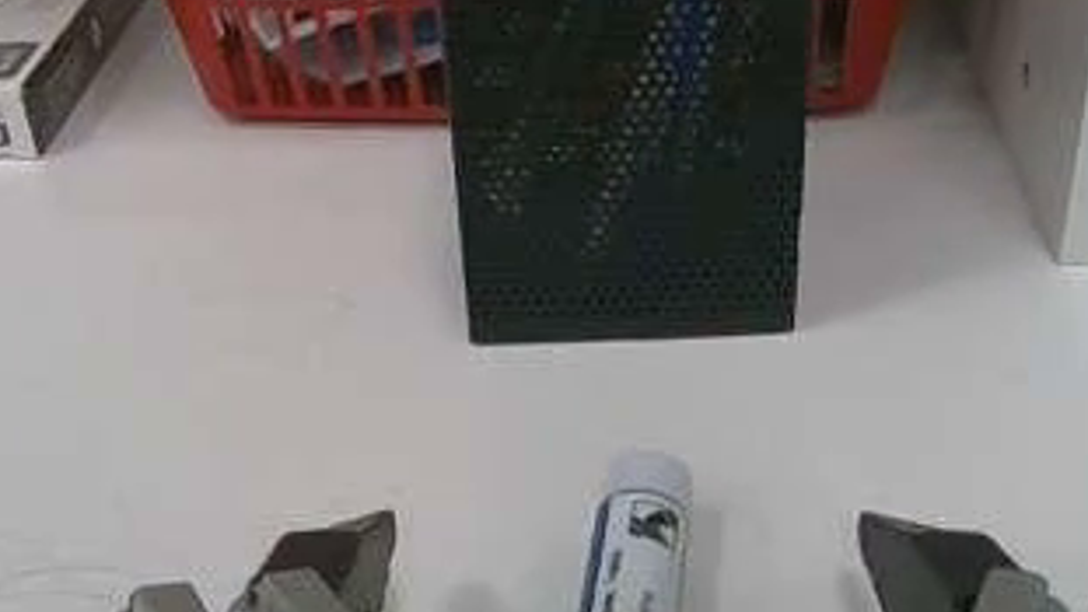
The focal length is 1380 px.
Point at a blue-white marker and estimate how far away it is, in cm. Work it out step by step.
Position in the image: (624, 564)
Opposite edges: (587, 558), (684, 573)
Apparent size = √((684 − 587)² + (573 − 558)²) = 98 px
Physical size ≈ 1.6 cm
Depth = focal length × physical size ÷ apparent size = 1380 × 1.6 ÷ 98 = 22.5 cm
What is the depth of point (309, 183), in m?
0.37
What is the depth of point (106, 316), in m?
0.32
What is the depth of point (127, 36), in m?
0.45
